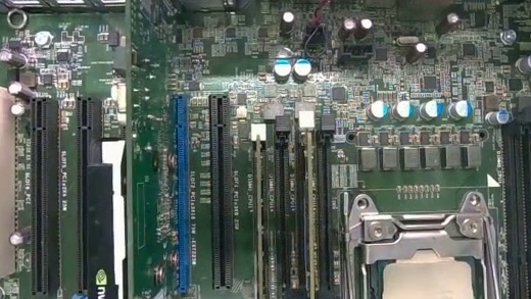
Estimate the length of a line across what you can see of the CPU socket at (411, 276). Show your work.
True size ≈ 7.5 cm
Edges: (346, 278), (499, 275)
Apparent size = √((499 - 346)² + (278 - 275)²) = 153 px
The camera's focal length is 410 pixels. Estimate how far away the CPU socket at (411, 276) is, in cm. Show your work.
Distance from the camera = focal length · true size / apparent size = 410 · 7.5 / 153 = 20.1 cm
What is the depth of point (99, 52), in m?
0.194
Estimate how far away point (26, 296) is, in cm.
18.7
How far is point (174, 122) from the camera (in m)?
0.180
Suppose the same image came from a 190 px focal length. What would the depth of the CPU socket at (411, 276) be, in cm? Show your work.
Distance from the camera = focal length · true size / apparent size = 190 · 7.5 / 153 = 9.3 cm
